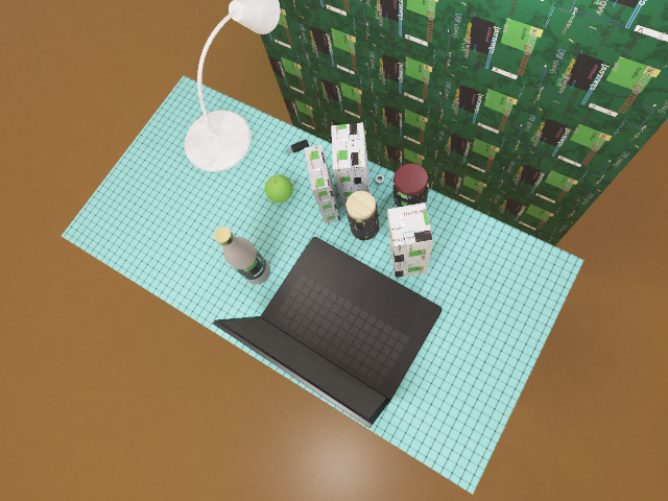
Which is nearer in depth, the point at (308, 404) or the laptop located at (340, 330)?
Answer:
Pretty sure it's the laptop located at (340, 330).
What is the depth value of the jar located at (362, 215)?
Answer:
I'd say 96.8 centimetres.
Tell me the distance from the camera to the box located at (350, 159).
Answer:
97.2 centimetres.
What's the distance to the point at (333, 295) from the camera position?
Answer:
Maybe 104.5 centimetres.
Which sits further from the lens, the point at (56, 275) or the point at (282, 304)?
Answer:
My answer is the point at (56, 275).
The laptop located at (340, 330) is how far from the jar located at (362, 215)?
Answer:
About 24.2 centimetres apart.
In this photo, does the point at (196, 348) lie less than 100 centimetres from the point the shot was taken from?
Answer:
No
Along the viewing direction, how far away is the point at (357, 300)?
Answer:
That's 103.6 centimetres.
